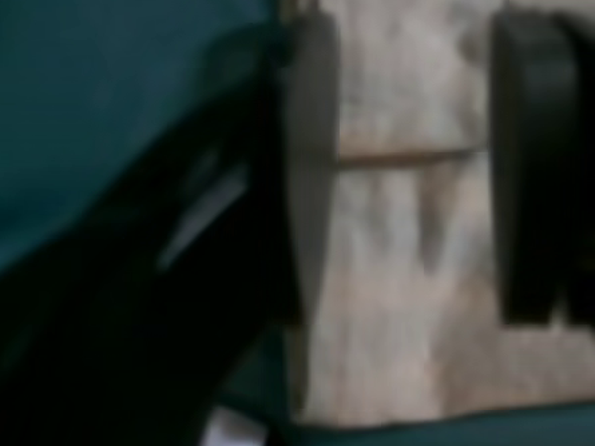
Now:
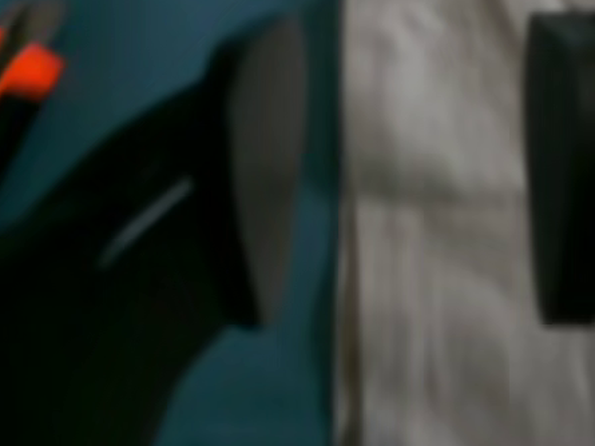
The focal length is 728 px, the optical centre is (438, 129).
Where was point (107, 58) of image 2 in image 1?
out of view
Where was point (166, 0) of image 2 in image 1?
out of view
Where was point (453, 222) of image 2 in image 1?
out of view
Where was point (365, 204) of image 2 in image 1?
out of view
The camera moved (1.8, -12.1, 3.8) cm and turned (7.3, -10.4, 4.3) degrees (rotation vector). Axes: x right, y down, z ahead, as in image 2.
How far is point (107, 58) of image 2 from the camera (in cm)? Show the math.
Same point in image 1: out of view, so can't triangulate
Depth by eye ~ 23.3 cm
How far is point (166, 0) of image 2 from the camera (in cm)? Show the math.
Same point in image 1: out of view, so can't triangulate
Depth by eye ~ 23.6 cm
